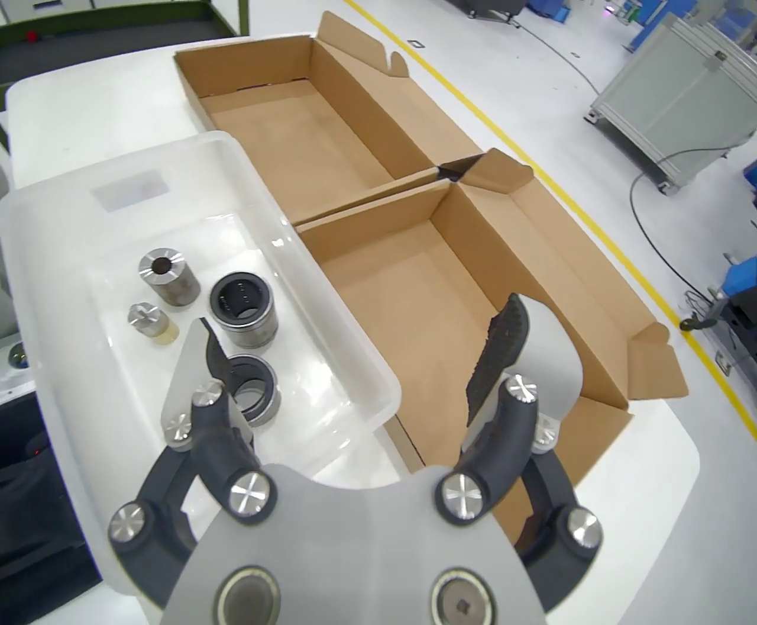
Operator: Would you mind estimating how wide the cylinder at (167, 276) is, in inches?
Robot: It measures about 1.6 inches.
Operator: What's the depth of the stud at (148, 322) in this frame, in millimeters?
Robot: Roughly 238 millimeters.
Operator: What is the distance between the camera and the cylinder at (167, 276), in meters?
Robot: It's 0.252 meters away.
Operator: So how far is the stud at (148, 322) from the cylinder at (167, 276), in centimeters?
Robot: approx 4.3 centimeters
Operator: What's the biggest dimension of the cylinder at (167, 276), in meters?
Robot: It's about 0.060 meters long.
